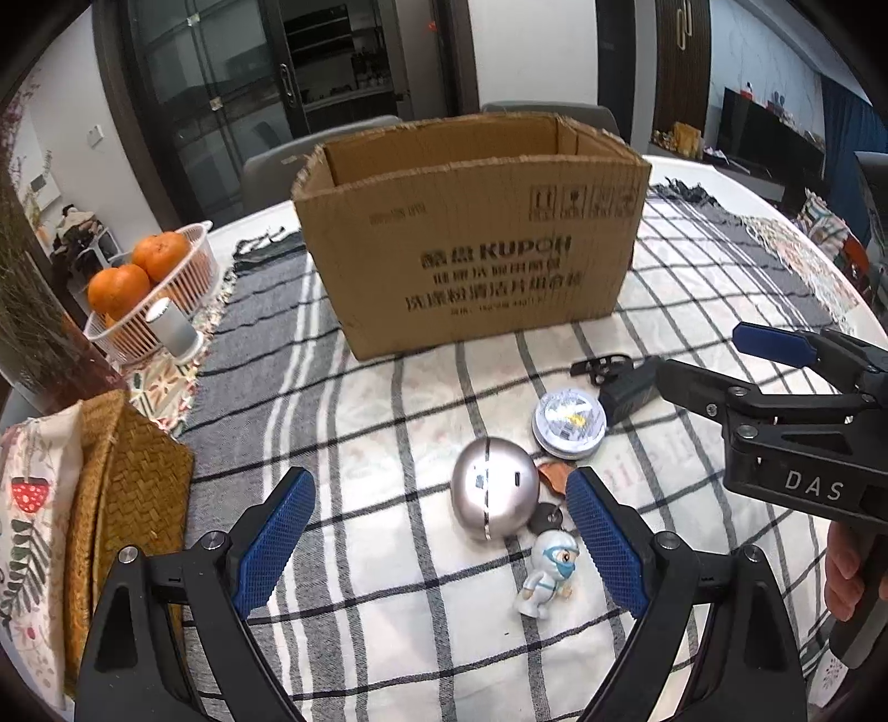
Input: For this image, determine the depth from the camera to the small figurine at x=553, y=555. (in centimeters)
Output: 15.3
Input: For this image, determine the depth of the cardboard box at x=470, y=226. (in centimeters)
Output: 19.1
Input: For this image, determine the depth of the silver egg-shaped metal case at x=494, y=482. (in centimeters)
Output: 17.8
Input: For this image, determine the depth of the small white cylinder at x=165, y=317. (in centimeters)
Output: 27.5
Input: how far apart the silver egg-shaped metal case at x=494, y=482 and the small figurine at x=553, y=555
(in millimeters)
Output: 52
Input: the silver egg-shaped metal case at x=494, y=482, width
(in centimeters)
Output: 5.0
